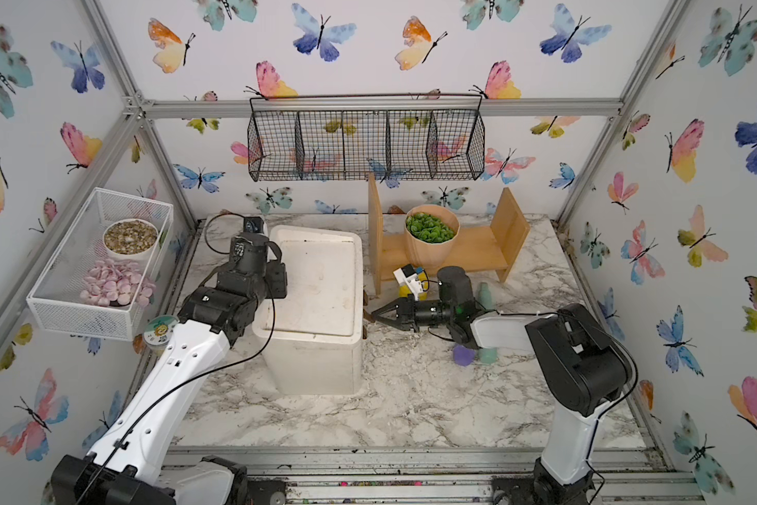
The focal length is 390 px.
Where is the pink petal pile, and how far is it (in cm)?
(108, 282), 63.8 cm
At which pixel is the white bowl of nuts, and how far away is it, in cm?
(124, 238), 73.2 cm
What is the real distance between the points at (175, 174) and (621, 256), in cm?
122.1
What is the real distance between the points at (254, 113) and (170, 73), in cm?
20.6
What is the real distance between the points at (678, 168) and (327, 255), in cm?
75.9
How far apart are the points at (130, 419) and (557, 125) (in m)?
1.108
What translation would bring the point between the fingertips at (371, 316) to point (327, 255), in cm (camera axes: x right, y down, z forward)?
-9.7, -13.8, -3.6
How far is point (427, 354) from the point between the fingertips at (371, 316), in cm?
19.1
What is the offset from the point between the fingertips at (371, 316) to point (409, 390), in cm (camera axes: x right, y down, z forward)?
8.9, 17.3, 2.0
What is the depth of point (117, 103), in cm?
91.5
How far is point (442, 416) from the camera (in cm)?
86.1
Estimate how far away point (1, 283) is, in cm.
60.5
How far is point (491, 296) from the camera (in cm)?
104.6
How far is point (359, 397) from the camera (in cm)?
88.8
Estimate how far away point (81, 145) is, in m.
0.804
